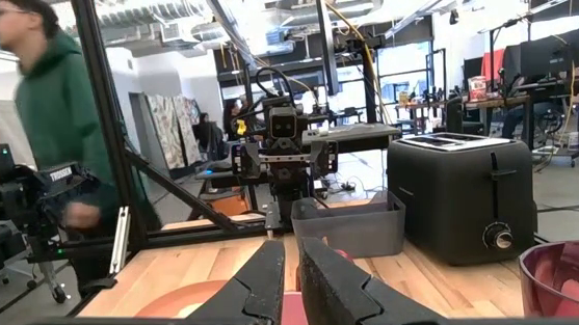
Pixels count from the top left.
To bring the fingertips to the smooth round bowl near (557, 264), the gripper must move 27.6 cm right, 12.6 cm down and 18.4 cm forward.
